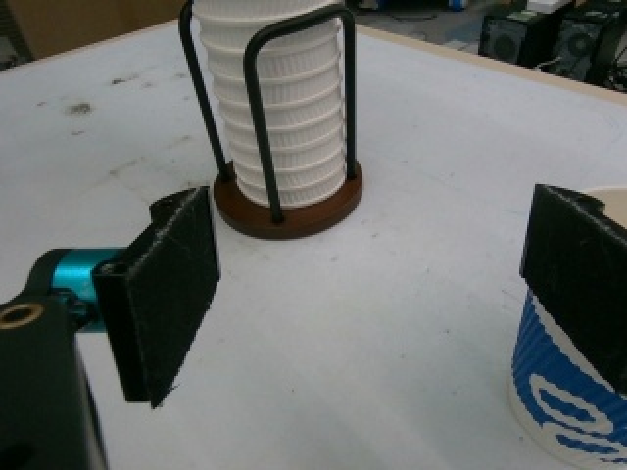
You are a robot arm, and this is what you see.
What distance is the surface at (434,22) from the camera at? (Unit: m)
2.484
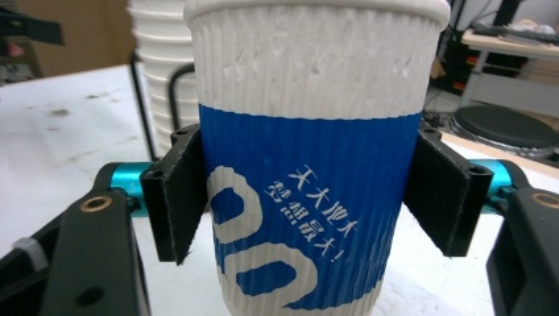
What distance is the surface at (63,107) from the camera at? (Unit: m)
0.428
